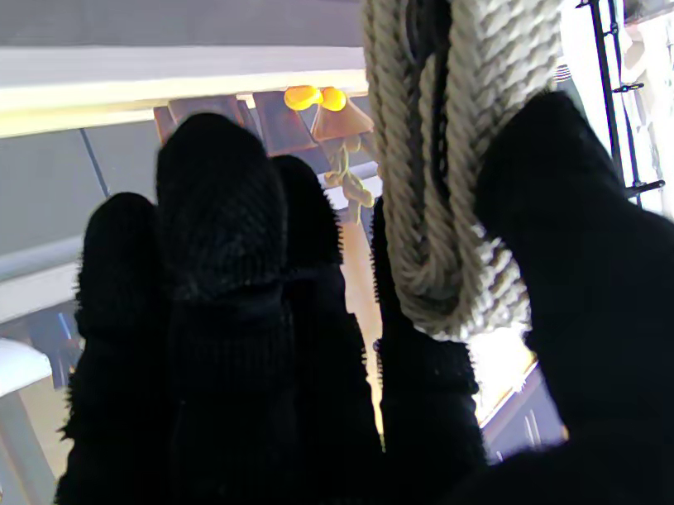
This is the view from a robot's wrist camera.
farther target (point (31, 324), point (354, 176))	point (354, 176)
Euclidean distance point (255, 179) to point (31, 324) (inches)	12.8
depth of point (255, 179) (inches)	3.0
